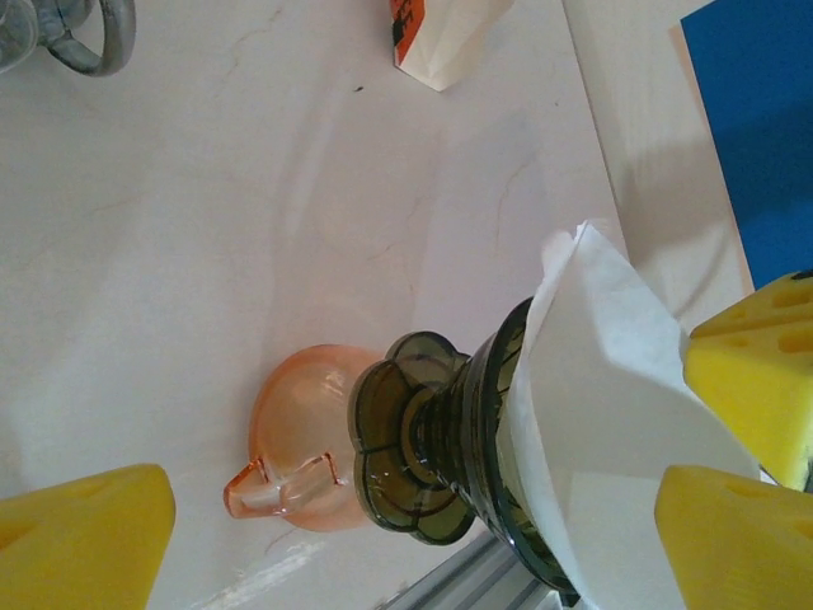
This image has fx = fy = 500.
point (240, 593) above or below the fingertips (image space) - Below
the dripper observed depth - 20.4 cm
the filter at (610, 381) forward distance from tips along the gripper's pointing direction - 5.6 cm
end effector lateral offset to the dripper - 0.8 cm right
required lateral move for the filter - Right
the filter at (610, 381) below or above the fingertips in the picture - Above
